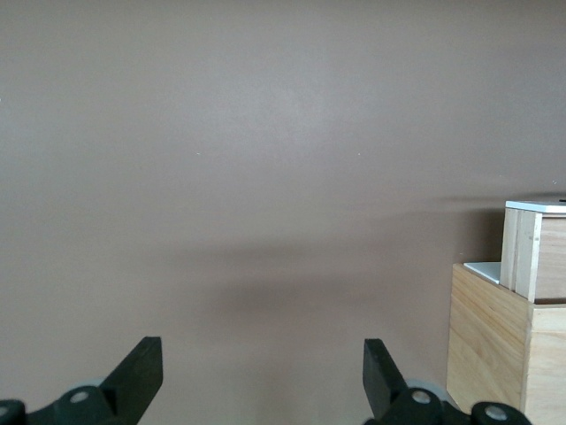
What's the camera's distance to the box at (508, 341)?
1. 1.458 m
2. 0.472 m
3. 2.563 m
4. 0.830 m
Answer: 2.
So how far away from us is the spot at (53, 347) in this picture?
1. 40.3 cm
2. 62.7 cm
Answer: 2.
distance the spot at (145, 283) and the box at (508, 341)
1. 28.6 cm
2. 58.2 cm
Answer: 2.
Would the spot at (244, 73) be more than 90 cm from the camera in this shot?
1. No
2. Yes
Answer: 1.
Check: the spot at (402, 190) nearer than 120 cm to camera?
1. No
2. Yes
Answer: 2.
